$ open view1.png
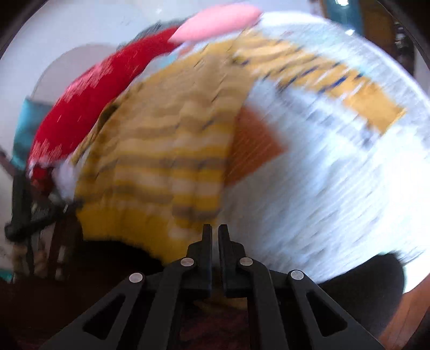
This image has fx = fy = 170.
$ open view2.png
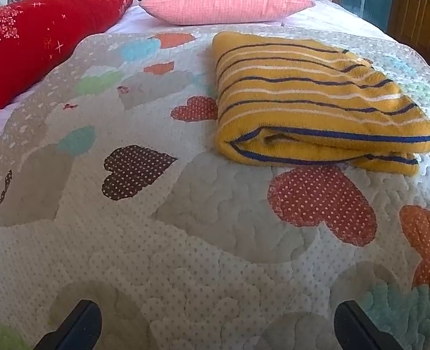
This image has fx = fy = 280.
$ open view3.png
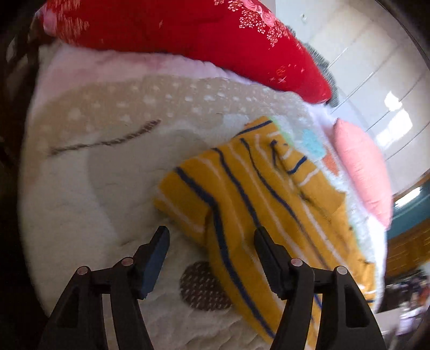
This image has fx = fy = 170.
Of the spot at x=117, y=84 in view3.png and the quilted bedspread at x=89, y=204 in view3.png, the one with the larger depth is the spot at x=117, y=84 in view3.png.
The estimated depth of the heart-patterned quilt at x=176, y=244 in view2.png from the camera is 180 millimeters.
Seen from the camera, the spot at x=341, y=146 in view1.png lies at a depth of 92 millimeters.
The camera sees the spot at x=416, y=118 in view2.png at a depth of 208 millimeters.
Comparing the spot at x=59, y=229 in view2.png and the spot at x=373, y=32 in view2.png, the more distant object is the spot at x=373, y=32 in view2.png.
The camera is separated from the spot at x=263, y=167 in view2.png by 232 millimeters.
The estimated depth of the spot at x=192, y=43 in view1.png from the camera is 539 millimeters.
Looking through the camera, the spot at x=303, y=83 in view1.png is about 131 millimeters away.
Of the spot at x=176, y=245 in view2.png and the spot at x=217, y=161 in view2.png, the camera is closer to the spot at x=176, y=245 in view2.png.
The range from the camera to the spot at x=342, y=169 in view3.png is 384 millimeters.
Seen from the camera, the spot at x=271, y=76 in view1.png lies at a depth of 159 millimeters.
